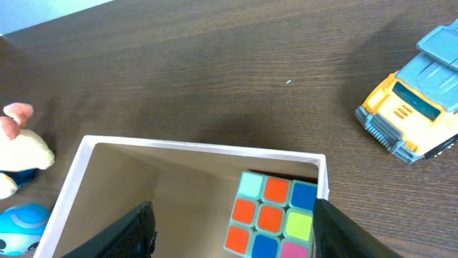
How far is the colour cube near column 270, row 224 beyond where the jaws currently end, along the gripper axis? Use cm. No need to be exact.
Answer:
4 centimeters
